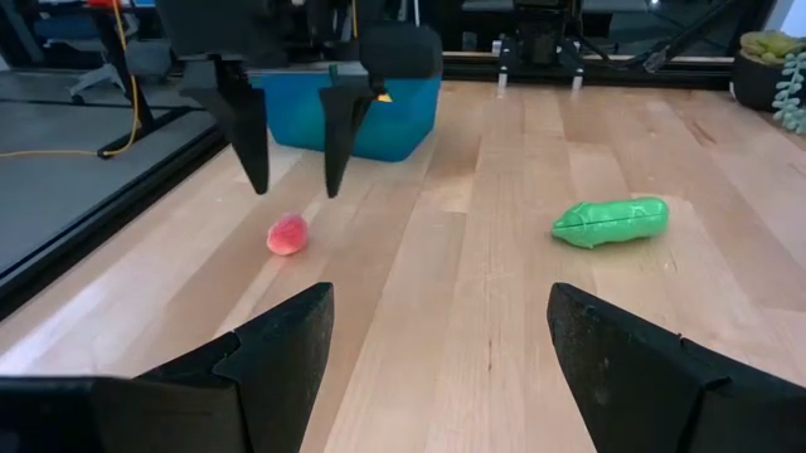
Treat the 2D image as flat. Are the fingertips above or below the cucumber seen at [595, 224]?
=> below
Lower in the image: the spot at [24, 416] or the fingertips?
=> the spot at [24, 416]
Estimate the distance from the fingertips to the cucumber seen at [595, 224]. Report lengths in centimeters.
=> ~22.3 cm
